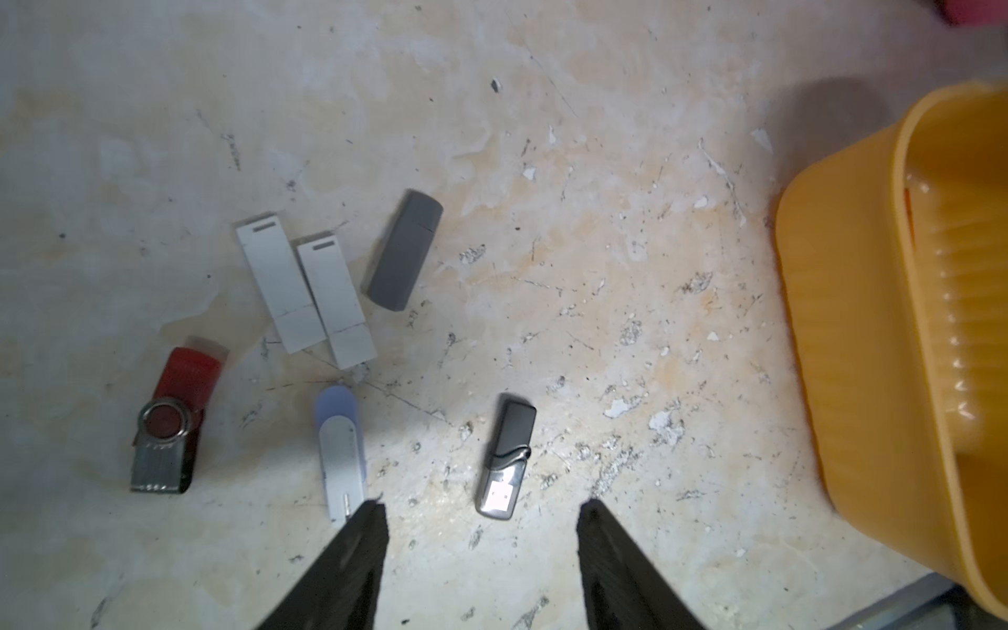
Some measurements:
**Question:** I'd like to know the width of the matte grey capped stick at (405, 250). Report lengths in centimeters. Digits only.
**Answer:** 1.9

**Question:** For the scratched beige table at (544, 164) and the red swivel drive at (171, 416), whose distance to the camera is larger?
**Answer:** scratched beige table

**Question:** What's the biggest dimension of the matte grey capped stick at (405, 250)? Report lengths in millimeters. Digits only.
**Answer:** 55

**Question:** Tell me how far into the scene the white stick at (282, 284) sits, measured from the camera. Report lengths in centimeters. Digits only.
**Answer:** 15.8

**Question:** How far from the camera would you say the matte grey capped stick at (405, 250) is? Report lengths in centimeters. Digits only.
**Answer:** 16.8

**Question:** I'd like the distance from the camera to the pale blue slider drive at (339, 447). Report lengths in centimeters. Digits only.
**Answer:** 15.6

